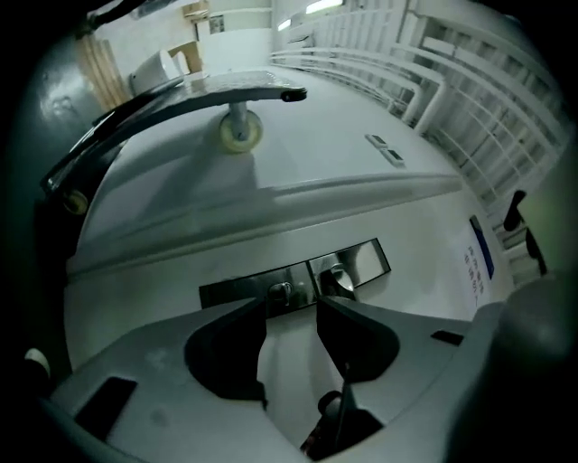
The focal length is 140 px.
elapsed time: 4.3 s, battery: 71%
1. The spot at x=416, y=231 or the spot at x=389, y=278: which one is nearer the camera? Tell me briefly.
Pretty sure it's the spot at x=389, y=278.
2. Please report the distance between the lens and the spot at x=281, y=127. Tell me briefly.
The spot at x=281, y=127 sits about 0.464 meters away.
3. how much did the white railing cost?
can't tell from the photo
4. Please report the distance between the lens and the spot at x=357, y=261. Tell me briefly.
It's 0.215 meters away.
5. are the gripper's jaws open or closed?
they're open
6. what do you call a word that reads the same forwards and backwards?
it's called a palindrome.
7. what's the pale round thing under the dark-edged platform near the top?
it looks like a small caster wheel.
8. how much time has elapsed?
4.3 seconds
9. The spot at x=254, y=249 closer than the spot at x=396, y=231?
yes
